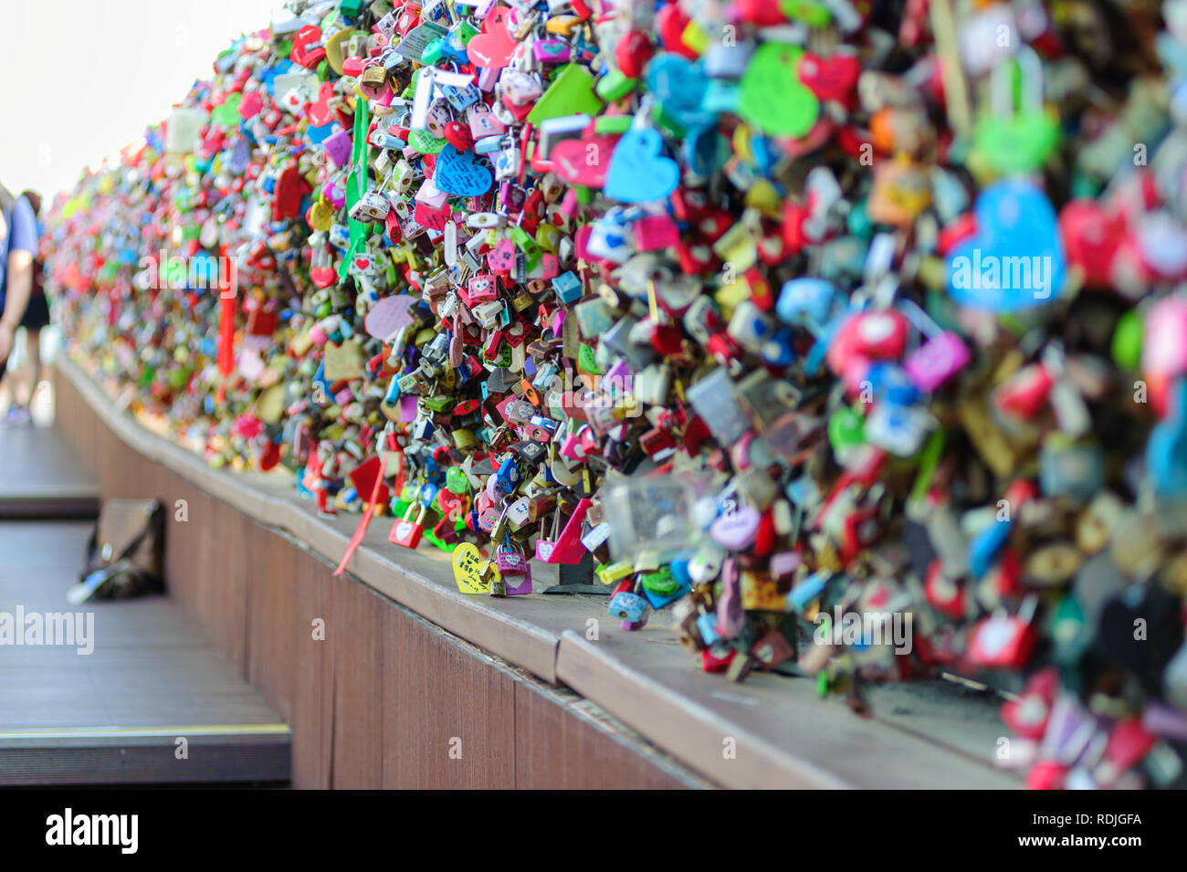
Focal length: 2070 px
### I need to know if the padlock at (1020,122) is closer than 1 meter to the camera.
no

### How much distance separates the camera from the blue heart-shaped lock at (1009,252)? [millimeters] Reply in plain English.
In this image, the depth of the blue heart-shaped lock at (1009,252) is roughly 1447 millimeters.

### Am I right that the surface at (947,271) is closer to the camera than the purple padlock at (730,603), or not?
yes

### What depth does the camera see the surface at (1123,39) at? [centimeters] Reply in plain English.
From the viewpoint of this photo, the surface at (1123,39) is 143.6 centimeters away.

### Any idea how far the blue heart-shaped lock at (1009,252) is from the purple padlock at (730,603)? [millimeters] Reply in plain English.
From the blue heart-shaped lock at (1009,252) to the purple padlock at (730,603) it is 526 millimeters.

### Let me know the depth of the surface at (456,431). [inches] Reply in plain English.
The camera sees the surface at (456,431) at a depth of 107.1 inches.

